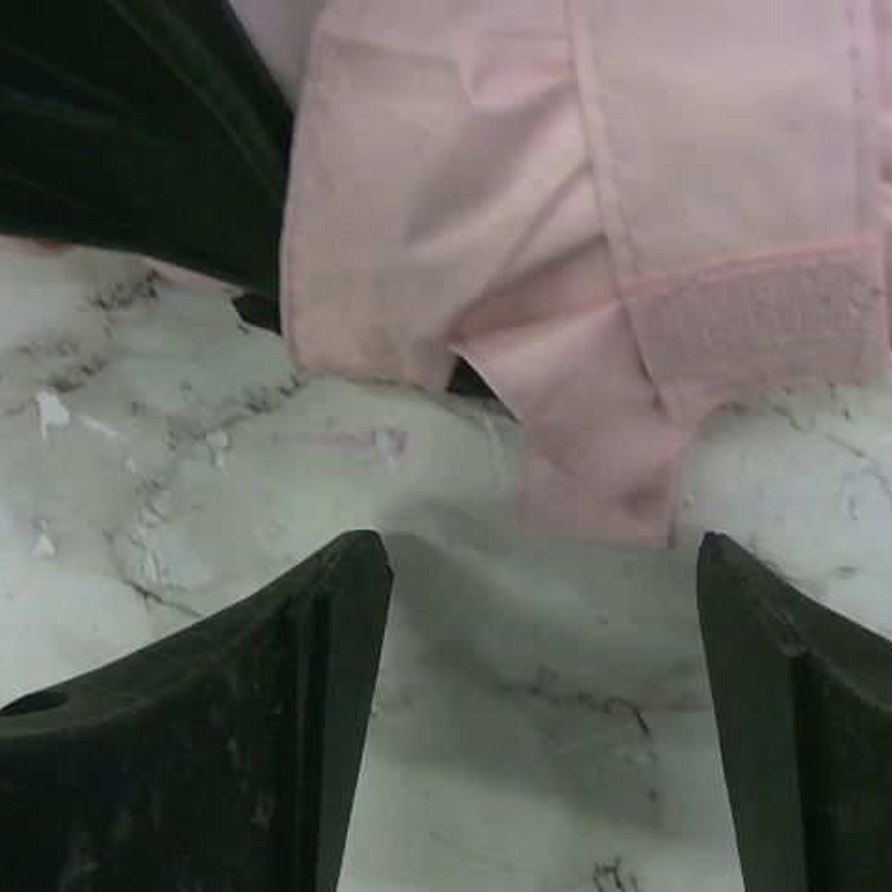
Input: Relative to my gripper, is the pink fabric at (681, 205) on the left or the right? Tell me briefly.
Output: For alignment with the pink fabric at (681, 205), the direction of travel is right.
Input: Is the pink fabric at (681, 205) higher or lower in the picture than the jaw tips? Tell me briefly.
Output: The pink fabric at (681, 205) is higher in the picture.
